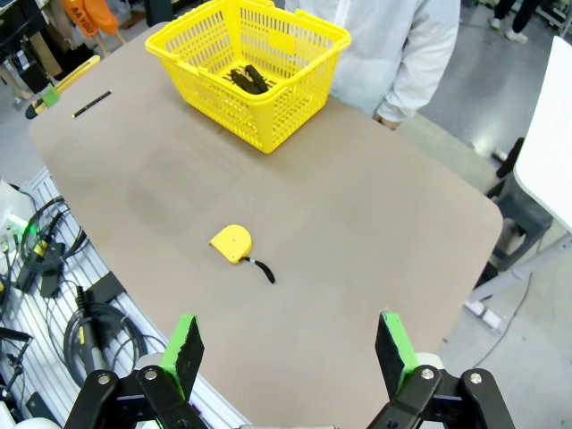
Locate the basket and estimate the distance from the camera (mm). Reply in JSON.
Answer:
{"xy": [295, 107], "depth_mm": 566}

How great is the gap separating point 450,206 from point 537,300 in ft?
4.488

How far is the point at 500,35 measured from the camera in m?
2.370

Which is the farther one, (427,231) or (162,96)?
(162,96)

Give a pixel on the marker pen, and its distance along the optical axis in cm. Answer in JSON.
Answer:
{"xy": [92, 104], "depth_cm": 75.0}

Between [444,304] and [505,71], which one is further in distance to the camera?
[505,71]

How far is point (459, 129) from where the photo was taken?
1.824 m

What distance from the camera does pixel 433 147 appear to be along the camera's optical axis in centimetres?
176.6

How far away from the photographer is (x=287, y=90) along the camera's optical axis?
487mm

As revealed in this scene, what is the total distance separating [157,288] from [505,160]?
6.270ft

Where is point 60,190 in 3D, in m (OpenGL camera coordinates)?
(-0.532, 0.073, -0.632)

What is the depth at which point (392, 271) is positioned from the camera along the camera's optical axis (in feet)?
1.717

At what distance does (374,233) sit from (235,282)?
0.252 metres

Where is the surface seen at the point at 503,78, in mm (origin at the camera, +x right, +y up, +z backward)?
(1795, 1188, -2069)

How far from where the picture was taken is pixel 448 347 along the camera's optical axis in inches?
50.80

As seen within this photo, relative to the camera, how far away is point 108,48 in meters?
2.344

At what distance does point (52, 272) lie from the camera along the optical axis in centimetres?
68.9

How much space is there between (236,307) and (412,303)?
289 mm

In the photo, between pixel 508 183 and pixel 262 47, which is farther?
pixel 508 183
